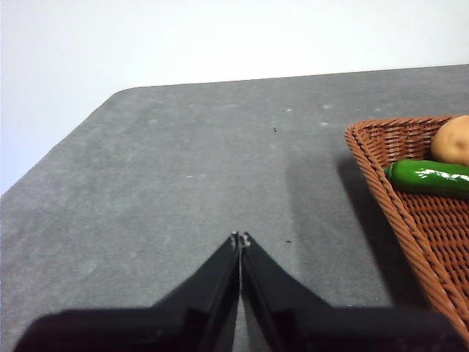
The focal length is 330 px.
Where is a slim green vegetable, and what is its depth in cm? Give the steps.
Pixel: (429, 178)
Endpoints: (425, 193), (428, 160)
Size in the image = sqrt((428 - 425)^2 + (193 - 160)^2) = 33 px
Real size: about 3.1 cm
Depth = focal length * real size / size in the image = 330 * 3.1 / 33 = 31.0 cm
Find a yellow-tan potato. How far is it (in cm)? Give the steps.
Pixel: (452, 140)
Endpoints: (449, 119), (449, 162)
Size in the image = 162 - 119 = 43 px
Real size: about 4.4 cm
Depth = focal length * real size / size in the image = 330 * 4.4 / 43 = 33.8 cm
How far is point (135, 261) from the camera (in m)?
0.30
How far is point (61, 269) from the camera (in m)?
0.29
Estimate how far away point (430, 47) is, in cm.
69.8
